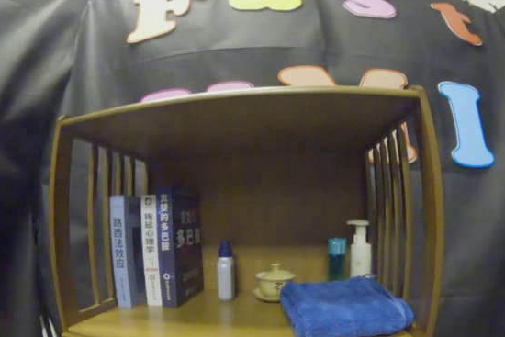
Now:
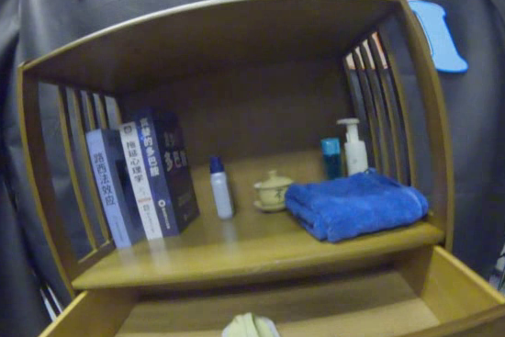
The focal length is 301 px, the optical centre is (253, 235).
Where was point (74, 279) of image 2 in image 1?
[72, 326]
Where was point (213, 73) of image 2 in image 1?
[241, 155]
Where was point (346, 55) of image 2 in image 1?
[368, 150]
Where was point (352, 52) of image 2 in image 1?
[373, 147]
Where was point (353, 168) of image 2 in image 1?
[355, 270]
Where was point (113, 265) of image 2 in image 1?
[110, 322]
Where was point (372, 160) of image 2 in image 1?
[375, 262]
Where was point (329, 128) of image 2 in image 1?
[339, 226]
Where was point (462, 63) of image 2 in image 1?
[488, 156]
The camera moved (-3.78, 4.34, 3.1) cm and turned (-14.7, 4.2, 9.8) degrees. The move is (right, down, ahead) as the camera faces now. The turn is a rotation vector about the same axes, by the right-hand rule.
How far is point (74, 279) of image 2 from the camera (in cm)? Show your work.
Same point in image 1: (72, 326)
Lens distortion: too large to triangulate
Estimated depth ≈ 38.7 cm
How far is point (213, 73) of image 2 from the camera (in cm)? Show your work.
Same point in image 1: (241, 155)
Lens distortion: too large to triangulate
Estimated depth ≈ 59.0 cm
